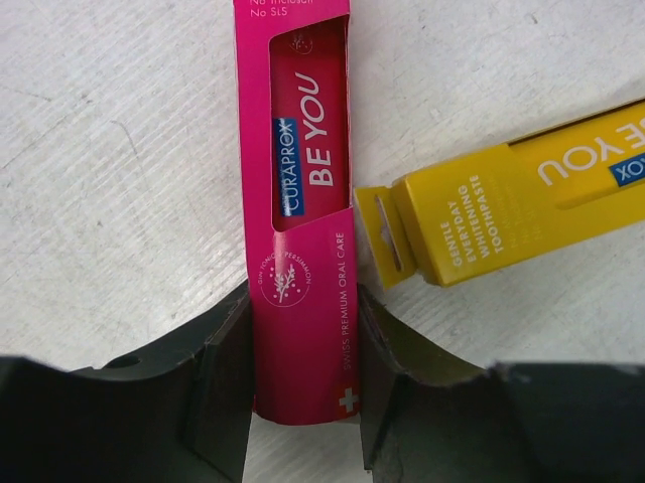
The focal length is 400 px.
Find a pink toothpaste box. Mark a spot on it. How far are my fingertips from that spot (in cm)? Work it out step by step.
Where the fingertips would meet: pixel (307, 291), depth: about 14.9 cm
Pink toothpaste box: pixel (304, 192), depth: about 12.5 cm
Forward = object depth - fingertip depth = 12.5 - 14.9 = -2.4 cm
Right of the fingertips: about 0.0 cm
Down from the fingertips: about -3.4 cm
Total distance = sqrt(forward^2 + right^2 + down^2) = sqrt((-2.4)^2 + 0.0^2 + (-3.4)^2) = 4.2 cm
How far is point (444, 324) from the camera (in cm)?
15.5
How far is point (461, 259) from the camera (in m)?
0.124
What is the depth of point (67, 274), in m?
0.165
